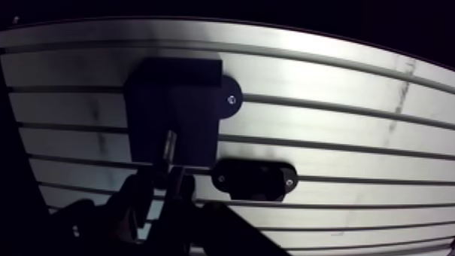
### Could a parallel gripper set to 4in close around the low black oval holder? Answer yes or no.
yes

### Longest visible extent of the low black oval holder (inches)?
approx. 4.1in

